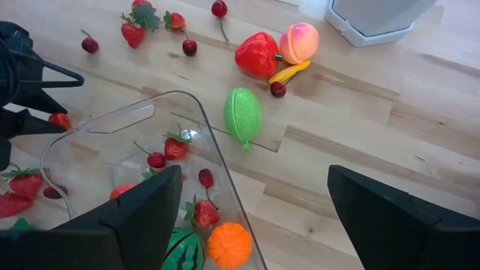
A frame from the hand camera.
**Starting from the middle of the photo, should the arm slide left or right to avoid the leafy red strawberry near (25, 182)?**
right

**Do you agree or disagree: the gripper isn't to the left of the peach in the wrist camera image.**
disagree

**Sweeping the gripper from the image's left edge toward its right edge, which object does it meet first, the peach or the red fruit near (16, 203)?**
the red fruit

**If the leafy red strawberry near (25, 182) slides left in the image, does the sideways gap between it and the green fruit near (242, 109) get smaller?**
no

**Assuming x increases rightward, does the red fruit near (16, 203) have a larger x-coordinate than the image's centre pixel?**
no

